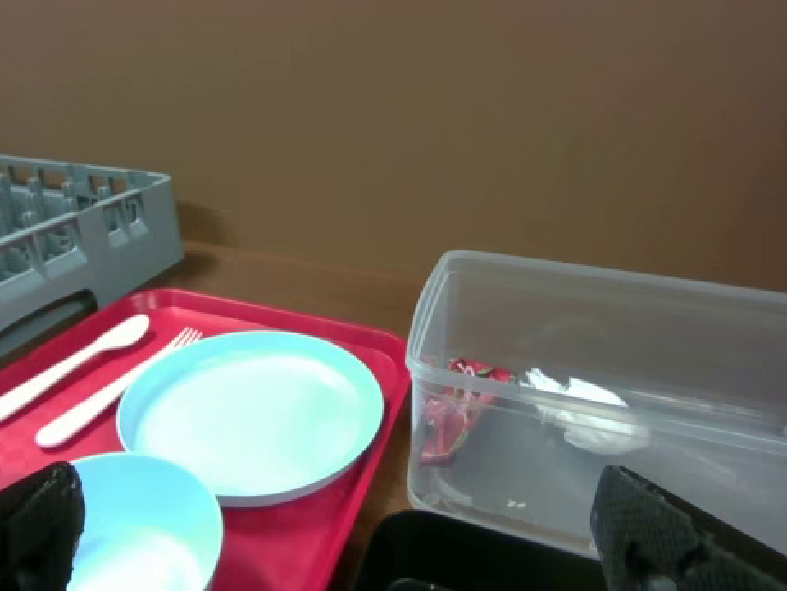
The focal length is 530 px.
From the tips of the fingers, how far forward along the approach axis is the light-blue bowl seen at (151, 539) in inches? Digits only.
Answer: 5.1
For the gripper to line up with the light-blue bowl seen at (151, 539), what vertical move in the tool frame is needed in inches?
Answer: down by 6.5
What's the camera depth reading for the light-blue plate seen at (253, 407) in inches? Digits only.
Answer: 15.6
The light-blue bowl seen at (151, 539) right of the gripper? Yes or no?
Answer: No
